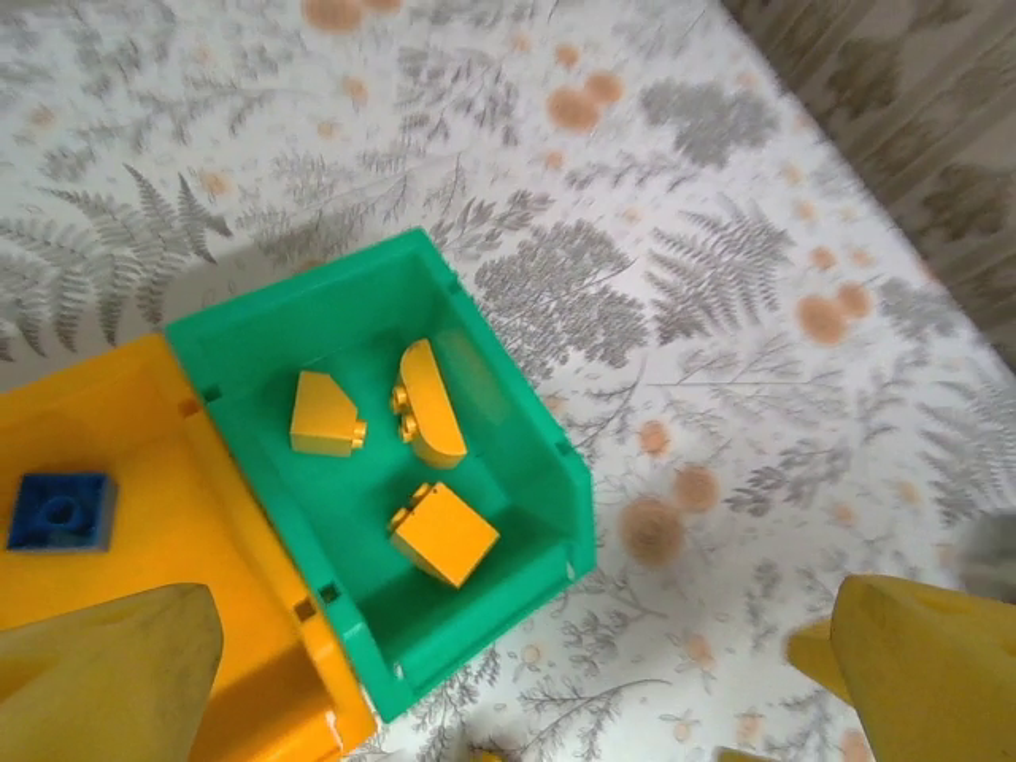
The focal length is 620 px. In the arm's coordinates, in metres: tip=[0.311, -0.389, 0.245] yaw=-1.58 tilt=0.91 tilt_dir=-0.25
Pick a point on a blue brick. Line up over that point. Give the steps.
Blue brick: at (61, 508)
Going straight down, the gripper lands at: (390, 639)
Offset right in the image ~ -0.141 m
Offset up in the image ~ 0.051 m
Image right, in the arm's axes = (cos(yaw), sin(yaw)) = (cos(-1.58), sin(-1.58)) = (-0.009, -1.000)
Image up, in the arm's axes = (-sin(yaw), cos(yaw)) = (1.000, -0.009)
Move = offset right * image right + offset up * image up = -0.141 * (-0.009, -1.000) + 0.051 * (1.000, -0.009) = (0.052, 0.141) m
New position = tip + move = (0.311, -0.389) + (0.052, 0.141) = (0.363, -0.248) m
Length of the move = sqrt(0.052**2 + 0.141**2) = 0.150 m
Lined up already (within 0.02 m)? 0.150 >= 0.02, so no
